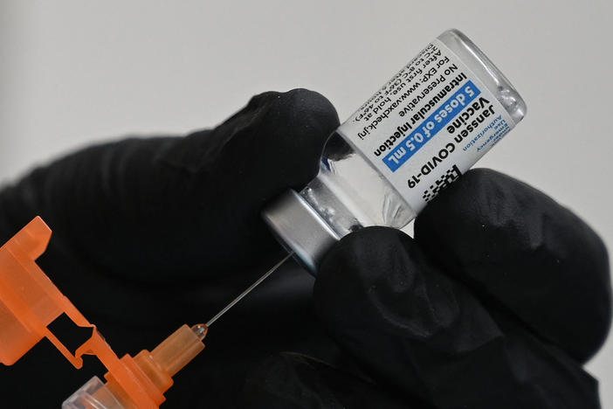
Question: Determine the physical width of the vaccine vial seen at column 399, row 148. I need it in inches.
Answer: 0.6 in

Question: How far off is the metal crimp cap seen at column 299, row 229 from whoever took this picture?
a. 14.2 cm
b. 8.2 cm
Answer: a

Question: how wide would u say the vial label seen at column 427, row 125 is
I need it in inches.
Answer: 0.7 in

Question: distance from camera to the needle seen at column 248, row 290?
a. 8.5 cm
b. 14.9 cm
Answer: b

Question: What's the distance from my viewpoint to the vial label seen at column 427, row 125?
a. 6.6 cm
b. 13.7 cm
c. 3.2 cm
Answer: b

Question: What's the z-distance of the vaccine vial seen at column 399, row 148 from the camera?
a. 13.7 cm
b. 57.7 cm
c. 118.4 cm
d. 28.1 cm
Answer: a

